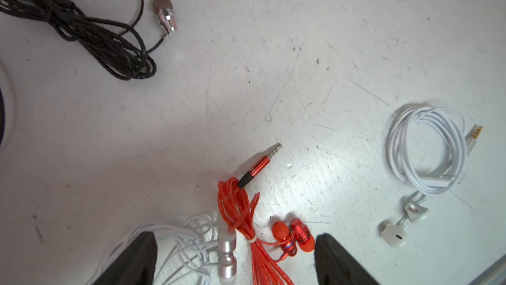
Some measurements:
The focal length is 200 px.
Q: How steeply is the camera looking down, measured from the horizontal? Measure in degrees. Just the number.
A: 78
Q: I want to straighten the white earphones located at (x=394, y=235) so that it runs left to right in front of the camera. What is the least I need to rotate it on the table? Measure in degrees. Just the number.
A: 39
